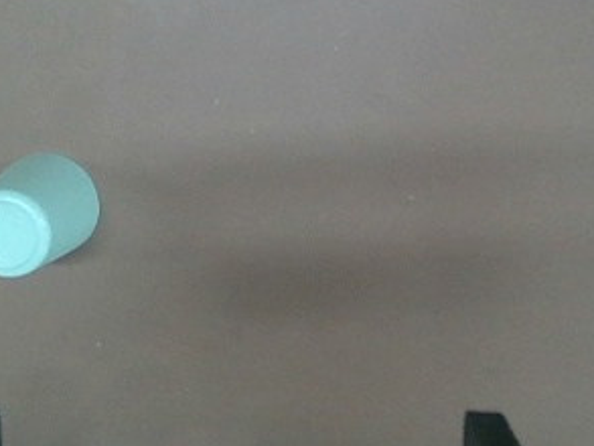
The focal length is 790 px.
What's the camera's distance to the spot at pixel (232, 282)? Answer in centimeters. Digits only.
Answer: 58.1
What's the depth to the spot at pixel (477, 195)? Answer in centimeters. Digits only.
Answer: 56.2
How far does the camera sit from the spot at pixel (94, 189)? Answer in centimeters. Digits only.
Answer: 56.2
Tell me the distance from the camera to the spot at pixel (540, 1). Answer in centimeters. Digits only.
Answer: 52.6
Depth to the spot at pixel (311, 171), please. Answer in centimeters. Digits only.
Answer: 55.8
From the spot at pixel (94, 189), how far is the spot at pixel (311, 171)? Answer in centimeters. Digits only.
Answer: 15.6
Say the depth of the spot at pixel (461, 323). Answer in centimeters. Digits only.
Answer: 58.7
